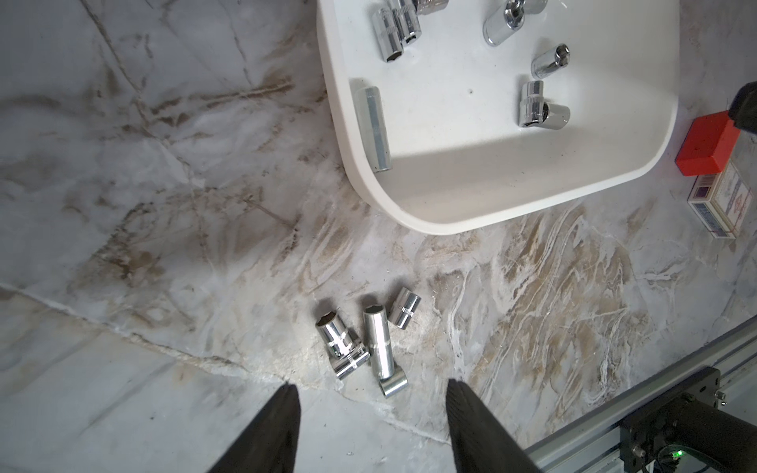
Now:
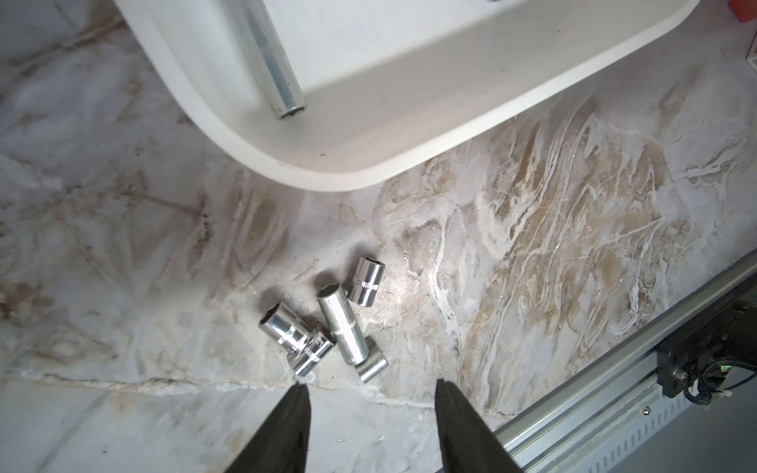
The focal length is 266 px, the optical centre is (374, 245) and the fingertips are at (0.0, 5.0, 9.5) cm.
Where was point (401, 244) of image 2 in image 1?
[432, 285]
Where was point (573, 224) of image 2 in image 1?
[561, 297]
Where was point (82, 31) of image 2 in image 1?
[255, 88]
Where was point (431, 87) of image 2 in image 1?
[472, 174]
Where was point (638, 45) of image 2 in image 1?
[619, 182]
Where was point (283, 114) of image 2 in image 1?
[377, 171]
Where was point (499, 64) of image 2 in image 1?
[521, 169]
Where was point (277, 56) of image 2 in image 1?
[382, 134]
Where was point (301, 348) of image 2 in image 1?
[345, 353]
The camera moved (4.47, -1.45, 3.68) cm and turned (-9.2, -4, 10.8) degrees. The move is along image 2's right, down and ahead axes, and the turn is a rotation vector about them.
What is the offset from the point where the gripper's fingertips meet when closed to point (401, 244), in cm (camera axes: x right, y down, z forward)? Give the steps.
Same point in image 1: (432, 285)
Lens distortion: small
With the camera's turn undone = (432, 285) rotated by (9.2, 4, -10.8) degrees = (454, 229)
Disparity in x = 454 - 401 = 53 px
Pixels from centre = 454 - 374 = 80 px
Depth = (focal length * move right - pixels from centre * move ahead) / disparity = (266 * 4.47 - 80 * 3.68) / 53 = (1189.02 - 294.4) / 53 = 894.62 / 53 = 16.9 cm
Right of the camera = (x - centre x) * depth / focal length = (401 - 374) * 16.9 / 266 = 1.7 cm
Down from the camera = (y - centre y) * depth / focal length = (244 - 245) * 16.9 / 266 = -0.1 cm
From the fingertips = (right, down, depth) - fingertips = (1.7, -0.1, 16.9) - (0.0, 5.0, 9.5) = (1.7, -5.1, 7.4) cm
Between the fingers? no
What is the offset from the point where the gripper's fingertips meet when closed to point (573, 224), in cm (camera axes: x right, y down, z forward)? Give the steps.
Same point in image 1: (561, 297)
Lens distortion: small
With the camera's turn undone = (561, 297) rotated by (9.2, 4, -10.8) degrees = (591, 216)
Disparity in x = 591 - 573 = 18 px
Pixels from centre = 591 - 374 = 217 px
Depth = (focal length * move right - pixels from centre * move ahead) / disparity = (266 * 4.47 - 217 * 3.68) / 18 = (1189.02 - 798.56) / 18 = 390.46 / 18 = 21.7 cm
Right of the camera = (x - centre x) * depth / focal length = (573 - 374) * 21.7 / 266 = 16.2 cm
Down from the camera = (y - centre y) * depth / focal length = (224 - 245) * 21.7 / 266 = -1.7 cm
From the fingertips = (right, down, depth) - fingertips = (16.2, -1.7, 21.7) - (0.0, 5.0, 9.5) = (16.2, -6.7, 12.2) cm
Between the fingers? no
